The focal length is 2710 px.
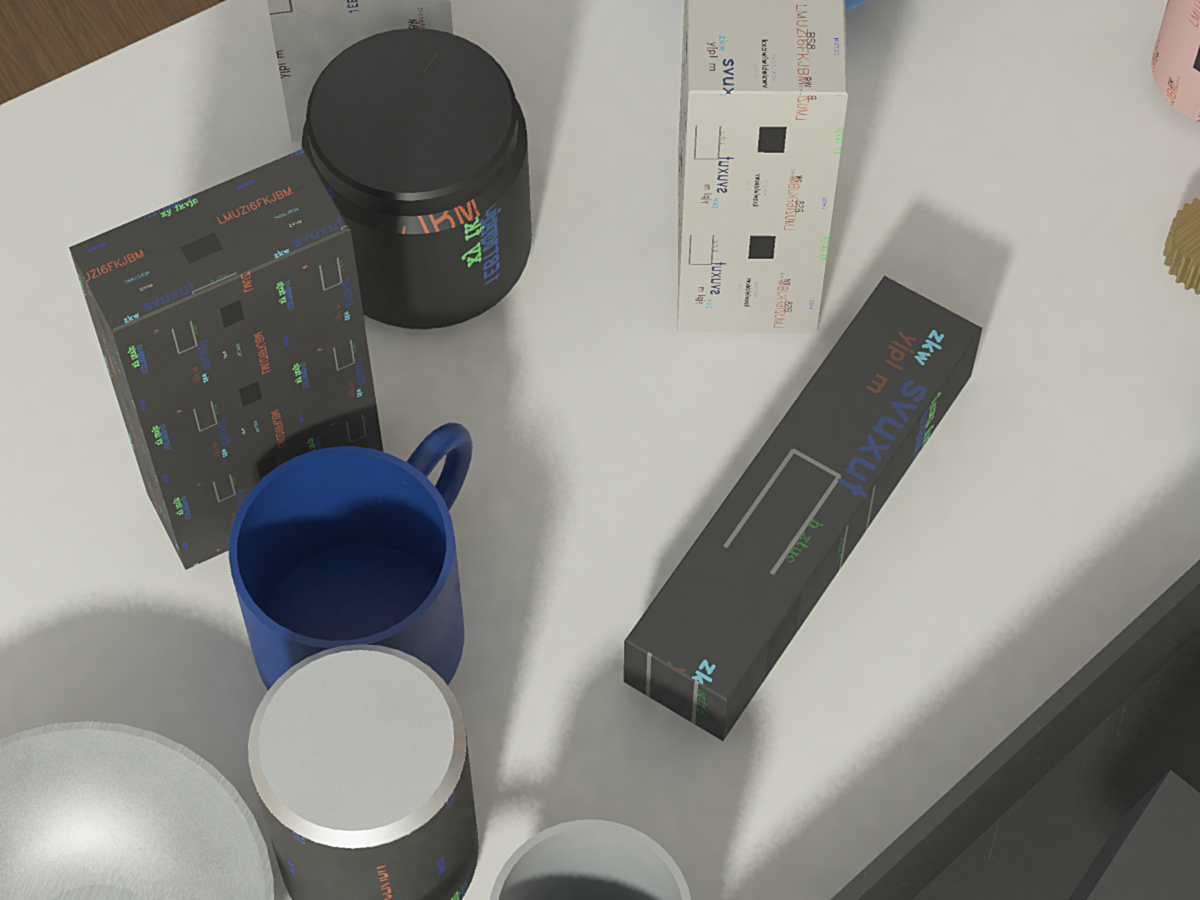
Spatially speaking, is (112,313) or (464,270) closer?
(112,313)

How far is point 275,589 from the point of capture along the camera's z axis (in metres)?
1.059

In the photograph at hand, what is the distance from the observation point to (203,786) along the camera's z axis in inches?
38.53

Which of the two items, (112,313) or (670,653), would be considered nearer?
(112,313)

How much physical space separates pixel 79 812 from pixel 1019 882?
0.348 meters

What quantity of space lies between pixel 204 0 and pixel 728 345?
3.766 ft

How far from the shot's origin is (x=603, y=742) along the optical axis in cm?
103.2

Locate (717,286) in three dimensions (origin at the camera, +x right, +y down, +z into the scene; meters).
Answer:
(0.047, -0.066, 1.088)

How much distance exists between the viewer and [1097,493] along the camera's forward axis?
108.3 centimetres

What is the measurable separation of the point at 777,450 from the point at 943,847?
170mm

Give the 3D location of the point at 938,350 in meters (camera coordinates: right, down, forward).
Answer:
(0.134, -0.039, 1.069)

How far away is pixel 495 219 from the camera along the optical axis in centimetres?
106.7

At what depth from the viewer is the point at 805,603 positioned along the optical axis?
3.403 ft

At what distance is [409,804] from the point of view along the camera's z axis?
0.903 metres

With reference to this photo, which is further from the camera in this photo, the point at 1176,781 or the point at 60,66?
the point at 60,66

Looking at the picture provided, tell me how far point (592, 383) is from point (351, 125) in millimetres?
147

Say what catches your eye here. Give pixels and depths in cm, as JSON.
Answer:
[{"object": "jar", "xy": [424, 174], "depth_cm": 104.0}, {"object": "mug", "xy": [353, 555], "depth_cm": 106.6}]

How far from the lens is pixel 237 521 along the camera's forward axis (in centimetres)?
98.9
